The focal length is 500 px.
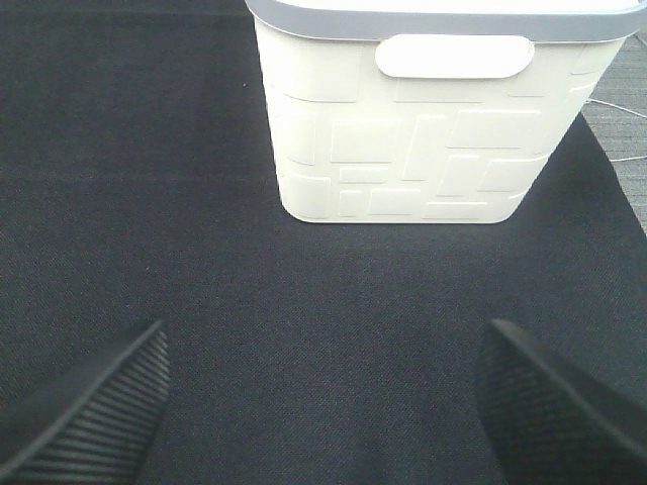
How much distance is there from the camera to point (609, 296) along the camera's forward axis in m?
0.419

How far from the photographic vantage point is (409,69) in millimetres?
300

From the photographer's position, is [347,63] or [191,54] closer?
[347,63]

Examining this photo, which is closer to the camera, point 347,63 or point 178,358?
point 347,63

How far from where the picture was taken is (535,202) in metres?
0.480

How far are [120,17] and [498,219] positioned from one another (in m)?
0.509

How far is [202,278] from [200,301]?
0.022 m

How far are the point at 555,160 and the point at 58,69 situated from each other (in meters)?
0.539

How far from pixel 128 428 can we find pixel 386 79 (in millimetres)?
264

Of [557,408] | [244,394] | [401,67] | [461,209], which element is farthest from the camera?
[461,209]

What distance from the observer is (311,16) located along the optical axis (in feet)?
0.907

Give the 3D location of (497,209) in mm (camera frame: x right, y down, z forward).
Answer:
(150, -13, 438)

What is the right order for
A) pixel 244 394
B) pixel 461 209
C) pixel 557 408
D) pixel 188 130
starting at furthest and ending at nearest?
pixel 188 130 > pixel 461 209 > pixel 244 394 > pixel 557 408

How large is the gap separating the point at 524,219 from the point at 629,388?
16.1cm

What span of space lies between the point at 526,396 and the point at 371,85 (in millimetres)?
251

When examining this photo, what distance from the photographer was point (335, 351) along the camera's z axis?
0.377m

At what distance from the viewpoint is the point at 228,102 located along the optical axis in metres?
0.544

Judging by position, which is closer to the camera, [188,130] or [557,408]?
[557,408]

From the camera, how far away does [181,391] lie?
0.353 m

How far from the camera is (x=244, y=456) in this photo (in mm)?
329

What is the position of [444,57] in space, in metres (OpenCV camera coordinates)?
(0.070, -0.097, 0.294)

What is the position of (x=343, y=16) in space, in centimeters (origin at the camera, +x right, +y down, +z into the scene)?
(1.1, -11.3, 27.6)

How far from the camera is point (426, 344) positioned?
0.384m
